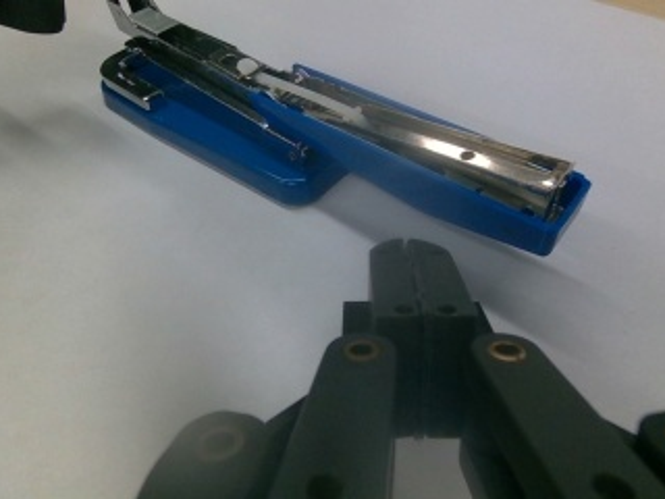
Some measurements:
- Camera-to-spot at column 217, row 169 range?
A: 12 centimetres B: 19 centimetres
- B
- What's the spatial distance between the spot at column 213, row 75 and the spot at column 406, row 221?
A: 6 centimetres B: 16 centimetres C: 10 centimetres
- C
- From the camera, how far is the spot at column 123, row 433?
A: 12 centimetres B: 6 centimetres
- A
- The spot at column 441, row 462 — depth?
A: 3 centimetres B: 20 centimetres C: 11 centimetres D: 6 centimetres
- C
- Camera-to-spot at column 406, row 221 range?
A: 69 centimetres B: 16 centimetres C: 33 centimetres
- B
